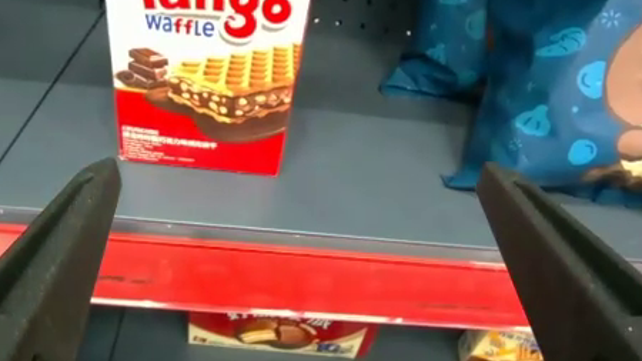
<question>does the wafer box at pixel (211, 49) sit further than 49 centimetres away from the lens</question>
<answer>no</answer>
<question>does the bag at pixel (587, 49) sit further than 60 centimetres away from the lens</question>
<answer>no</answer>
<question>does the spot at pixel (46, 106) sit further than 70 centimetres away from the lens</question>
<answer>no</answer>
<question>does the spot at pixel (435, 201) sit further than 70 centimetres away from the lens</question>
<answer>no</answer>
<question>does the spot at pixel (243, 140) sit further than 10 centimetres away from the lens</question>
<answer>yes</answer>
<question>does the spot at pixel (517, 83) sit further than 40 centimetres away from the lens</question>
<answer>no</answer>
